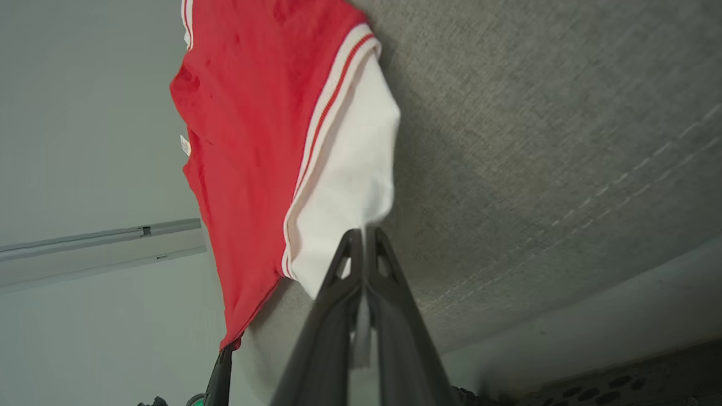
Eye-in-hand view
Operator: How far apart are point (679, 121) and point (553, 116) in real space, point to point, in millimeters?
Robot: approx. 29 millimeters
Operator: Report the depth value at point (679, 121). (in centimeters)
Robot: approx. 7.9 centimeters
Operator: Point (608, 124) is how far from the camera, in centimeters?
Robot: approx. 8.9 centimeters
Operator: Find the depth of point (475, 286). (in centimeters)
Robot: approx. 13.6 centimeters
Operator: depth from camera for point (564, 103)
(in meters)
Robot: approx. 0.094 meters
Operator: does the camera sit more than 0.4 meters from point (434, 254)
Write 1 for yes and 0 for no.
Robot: 0
